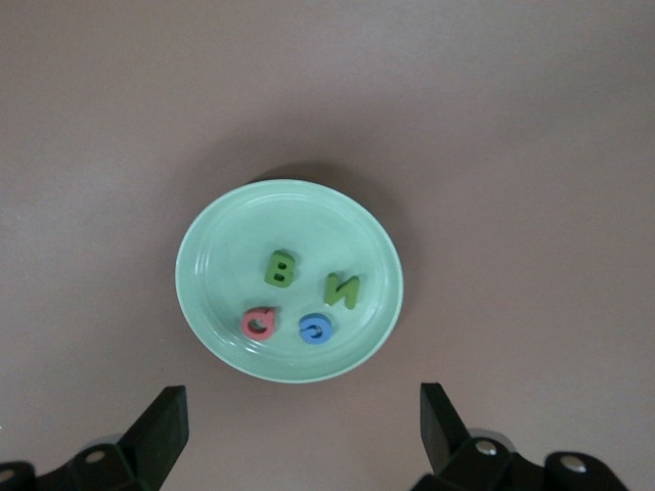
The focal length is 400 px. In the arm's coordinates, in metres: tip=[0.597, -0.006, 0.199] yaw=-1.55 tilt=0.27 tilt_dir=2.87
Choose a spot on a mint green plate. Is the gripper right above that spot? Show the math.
Mint green plate: pixel (303, 219)
Where the gripper would land: (332, 232)
Error right in the picture ≈ -0.025 m
Error up in the picture ≈ 0.013 m
Picture right, in the arm's axes = (cos(yaw), sin(yaw)) = (cos(-1.55), sin(-1.55)) = (0.021, -1.000)
Picture up, in the arm's axes = (-sin(yaw), cos(yaw)) = (1.000, 0.021)
Move = error right × picture right + error up × picture up = -0.025 × (0.021, -1.000) + 0.013 × (1.000, 0.021) = (0.012, 0.025) m
Target = tip + move = (0.597, -0.006) + (0.012, 0.025) = (0.609, 0.019) m
Length of the move = √(0.012² + 0.025²) = 0.028 m
Lined up (within 0.02 m)? 0.028 ≥ 0.02, so no
